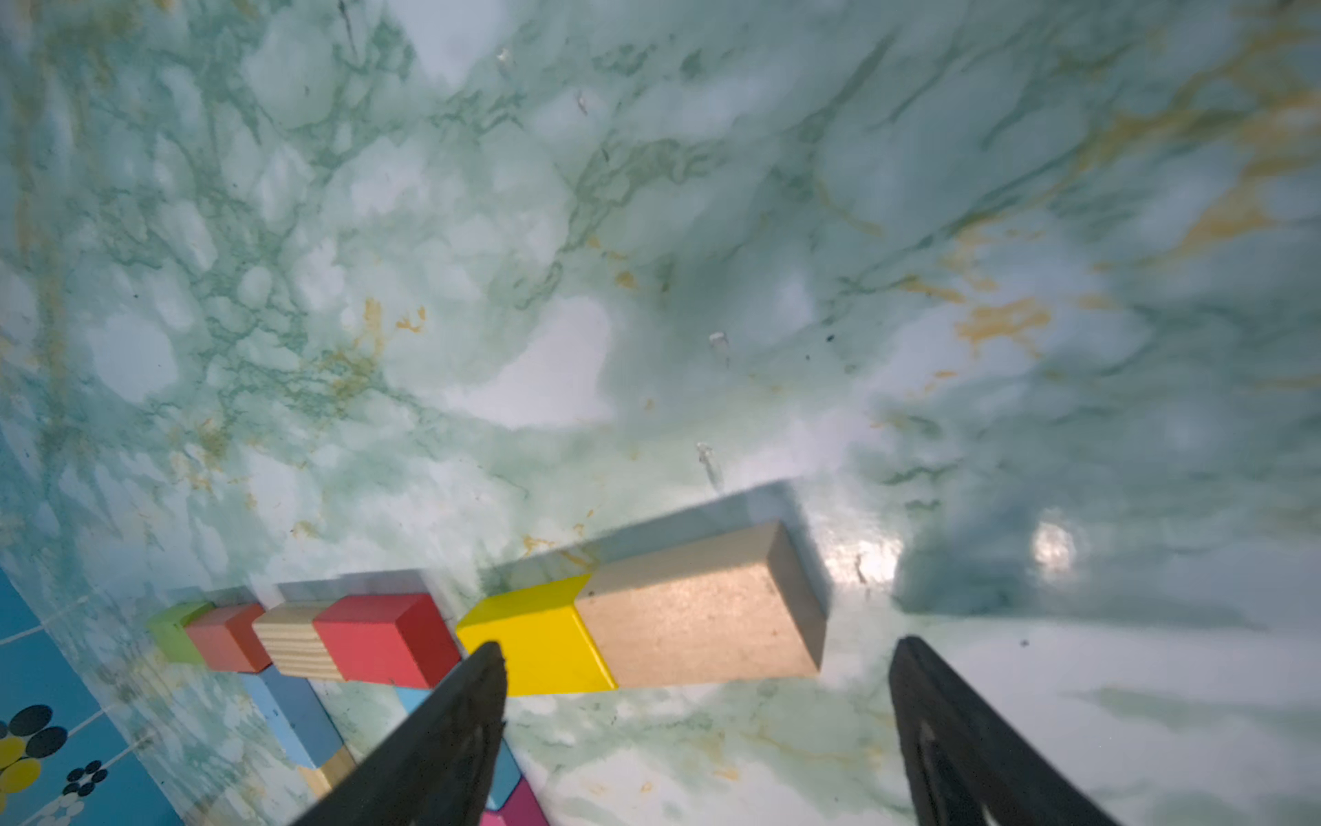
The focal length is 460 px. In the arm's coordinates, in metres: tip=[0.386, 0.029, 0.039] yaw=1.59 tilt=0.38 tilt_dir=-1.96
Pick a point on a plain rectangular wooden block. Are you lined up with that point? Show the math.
Plain rectangular wooden block: at (704, 612)
Where the gripper would land: (710, 615)
Offset right in the picture ≈ -0.002 m
Offset up in the picture ≈ 0.001 m
Picture right, in the arm's axes = (cos(yaw), sin(yaw)) = (cos(1.59), sin(1.59)) = (-0.019, 1.000)
Picture up, in the arm's axes = (-sin(yaw), cos(yaw)) = (-1.000, -0.019)
Move = offset right * picture right + offset up * picture up = -0.002 * (-0.019, 1.000) + 0.001 * (-1.000, -0.019) = (-0.001, -0.002) m
New position = tip + move = (0.386, 0.029) + (-0.001, -0.002) = (0.385, 0.027) m
Length of the move = sqrt((-0.001)^2 + (-0.002)^2) = 0.002 m
Lined up (within 0.02 m)? 0.002 < 0.02, so yes
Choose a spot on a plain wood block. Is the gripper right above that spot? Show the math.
Plain wood block: at (286, 632)
Where the gripper would land: (710, 615)
Offset right in the picture ≈ -0.195 m
Offset up in the picture ≈ -0.073 m
Picture right, in the arm's axes = (cos(yaw), sin(yaw)) = (cos(1.59), sin(1.59)) = (-0.019, 1.000)
Picture up, in the arm's axes = (-sin(yaw), cos(yaw)) = (-1.000, -0.019)
Move = offset right * picture right + offset up * picture up = -0.195 * (-0.019, 1.000) + (-0.073) * (-1.000, -0.019) = (0.077, -0.194) m
New position = tip + move = (0.386, 0.029) + (0.077, -0.194) = (0.463, -0.165) m
Length of the move = sqrt(0.077^2 + (-0.194)^2) = 0.209 m
Lined up (within 0.02 m)? 0.209 >= 0.02, so no
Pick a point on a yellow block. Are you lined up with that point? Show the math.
Yellow block: at (530, 621)
Where the gripper would land: (710, 615)
Offset right in the picture ≈ -0.054 m
Offset up in the picture ≈ -0.019 m
Picture right, in the arm's axes = (cos(yaw), sin(yaw)) = (cos(1.59), sin(1.59)) = (-0.019, 1.000)
Picture up, in the arm's axes = (-sin(yaw), cos(yaw)) = (-1.000, -0.019)
Move = offset right * picture right + offset up * picture up = -0.054 * (-0.019, 1.000) + (-0.019) * (-1.000, -0.019) = (0.020, -0.054) m
New position = tip + move = (0.386, 0.029) + (0.020, -0.054) = (0.406, -0.025) m
Length of the move = sqrt(0.020^2 + (-0.054)^2) = 0.058 m
Lined up (within 0.02 m)? 0.058 >= 0.02, so no
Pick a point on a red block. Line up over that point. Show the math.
Red block: at (387, 638)
Where the gripper would land: (710, 615)
Offset right in the picture ≈ -0.124 m
Offset up in the picture ≈ -0.051 m
Picture right, in the arm's axes = (cos(yaw), sin(yaw)) = (cos(1.59), sin(1.59)) = (-0.019, 1.000)
Picture up, in the arm's axes = (-sin(yaw), cos(yaw)) = (-1.000, -0.019)
Move = offset right * picture right + offset up * picture up = -0.124 * (-0.019, 1.000) + (-0.051) * (-1.000, -0.019) = (0.053, -0.123) m
New position = tip + move = (0.386, 0.029) + (0.053, -0.123) = (0.439, -0.094) m
Length of the move = sqrt(0.053^2 + (-0.123)^2) = 0.134 m
Already lined up (within 0.02 m)? 0.134 >= 0.02, so no
